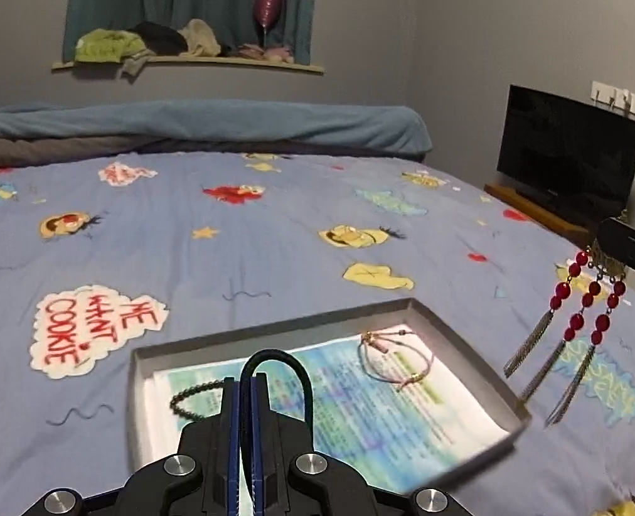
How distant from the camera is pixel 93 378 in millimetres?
284

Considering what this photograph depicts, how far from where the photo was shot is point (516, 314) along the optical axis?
1.595 ft

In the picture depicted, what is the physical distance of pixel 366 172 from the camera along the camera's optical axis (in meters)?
1.076

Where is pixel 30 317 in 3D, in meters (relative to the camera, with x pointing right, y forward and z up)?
(-0.310, 0.333, -0.060)

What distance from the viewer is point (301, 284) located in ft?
1.577

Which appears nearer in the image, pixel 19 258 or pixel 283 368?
pixel 283 368

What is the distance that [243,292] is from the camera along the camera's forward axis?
0.450 metres

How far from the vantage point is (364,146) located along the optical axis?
125.9 cm

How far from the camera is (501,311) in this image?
1.609 ft

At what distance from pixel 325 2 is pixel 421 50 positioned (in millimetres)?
707

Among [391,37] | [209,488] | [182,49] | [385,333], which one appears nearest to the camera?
[209,488]

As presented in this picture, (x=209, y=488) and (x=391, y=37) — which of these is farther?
(x=391, y=37)

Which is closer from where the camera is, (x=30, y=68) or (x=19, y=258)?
(x=19, y=258)

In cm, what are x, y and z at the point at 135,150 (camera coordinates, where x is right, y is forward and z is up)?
(-51.4, 100.6, 32.3)

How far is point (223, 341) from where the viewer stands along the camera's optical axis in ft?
1.083

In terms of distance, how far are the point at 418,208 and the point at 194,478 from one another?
0.830 m

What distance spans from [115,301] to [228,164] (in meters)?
0.659

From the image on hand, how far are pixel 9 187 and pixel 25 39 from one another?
5.256ft

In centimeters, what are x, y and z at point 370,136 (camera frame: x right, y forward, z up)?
(18.9, 126.2, 40.9)

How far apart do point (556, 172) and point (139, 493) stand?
179.6 centimetres

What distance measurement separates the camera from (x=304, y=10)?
2066 mm

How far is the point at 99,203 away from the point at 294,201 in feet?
1.265

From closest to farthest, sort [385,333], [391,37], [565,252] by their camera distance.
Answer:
1. [385,333]
2. [565,252]
3. [391,37]
